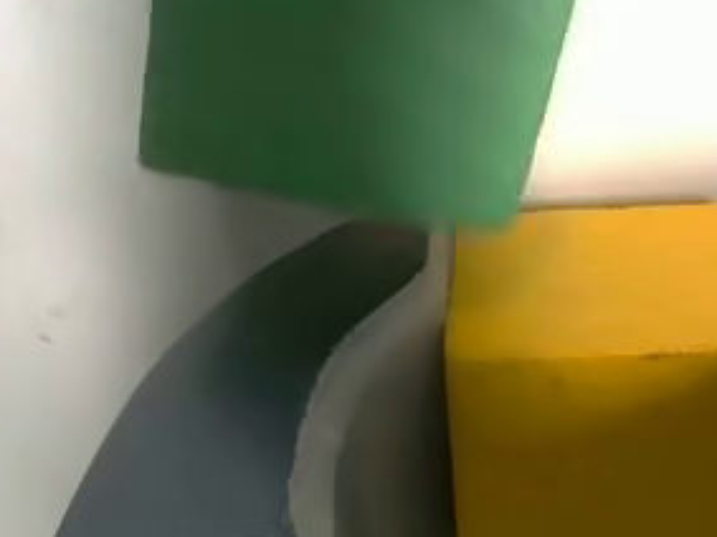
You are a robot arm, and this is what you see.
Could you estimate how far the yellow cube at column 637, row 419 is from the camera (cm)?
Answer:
~10 centimetres
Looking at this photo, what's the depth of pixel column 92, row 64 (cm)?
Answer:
~14 centimetres
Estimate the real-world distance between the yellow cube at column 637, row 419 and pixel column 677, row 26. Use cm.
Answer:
~6 centimetres
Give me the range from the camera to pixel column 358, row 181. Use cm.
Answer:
~10 centimetres
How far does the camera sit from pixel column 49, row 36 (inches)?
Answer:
~5 inches
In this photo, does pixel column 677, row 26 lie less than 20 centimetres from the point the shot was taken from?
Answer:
yep
